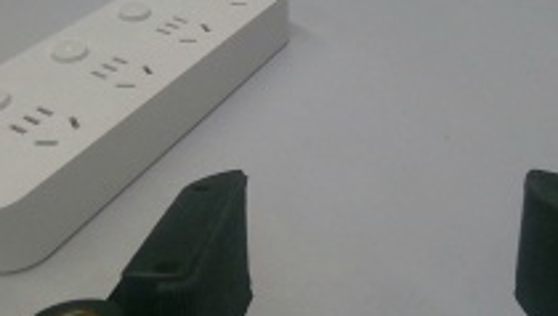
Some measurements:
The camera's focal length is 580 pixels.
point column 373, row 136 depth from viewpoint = 27.4 centimetres
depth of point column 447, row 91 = 30.4 centimetres
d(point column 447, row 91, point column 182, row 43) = 13.9 centimetres
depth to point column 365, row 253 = 22.0 centimetres
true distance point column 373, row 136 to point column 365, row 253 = 7.2 centimetres
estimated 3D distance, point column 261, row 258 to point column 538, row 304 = 13.8 centimetres
